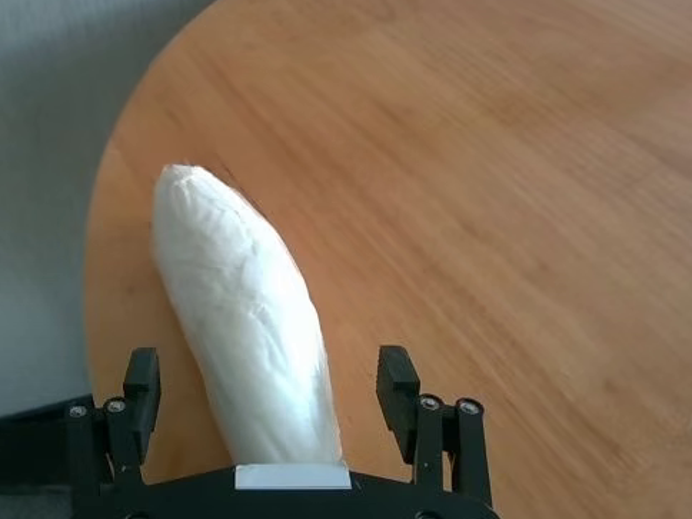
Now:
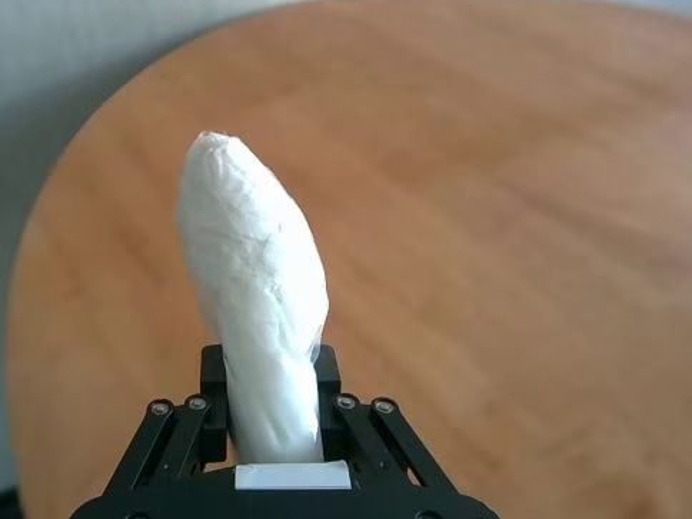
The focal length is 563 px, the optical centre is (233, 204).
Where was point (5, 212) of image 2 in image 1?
[75, 138]
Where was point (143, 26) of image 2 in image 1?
out of view
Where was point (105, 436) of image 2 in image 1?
[185, 375]
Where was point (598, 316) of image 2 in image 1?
out of view
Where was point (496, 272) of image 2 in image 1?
[622, 235]
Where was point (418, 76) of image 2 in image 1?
[535, 10]
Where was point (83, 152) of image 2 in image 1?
[164, 77]
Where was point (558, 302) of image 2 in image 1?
out of view
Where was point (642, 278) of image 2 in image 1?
out of view
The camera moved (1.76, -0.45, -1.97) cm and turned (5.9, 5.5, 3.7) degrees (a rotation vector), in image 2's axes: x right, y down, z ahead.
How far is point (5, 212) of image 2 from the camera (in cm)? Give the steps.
Match in image 1: (75, 138)
Lens distortion: small
Corrected for the turn = (75, 138) rotated by (-5.9, -5.5, -3.7) degrees = (14, 207)
Disparity in x = 14 − 5 = 9 px, too small to triangulate
Estimated depth ≈ 53.2 cm
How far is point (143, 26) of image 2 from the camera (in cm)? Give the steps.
Match in image 1: out of view, so can't triangulate
Estimated depth ≈ 46.2 cm
